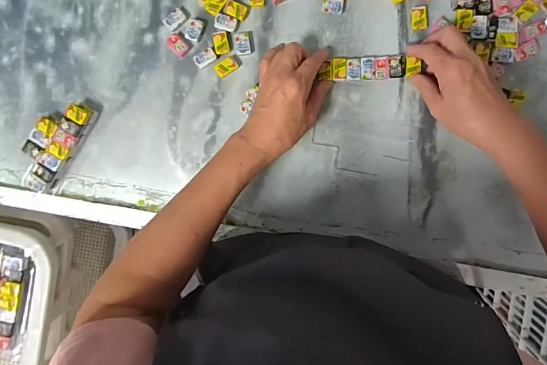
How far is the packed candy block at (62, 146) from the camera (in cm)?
45.2
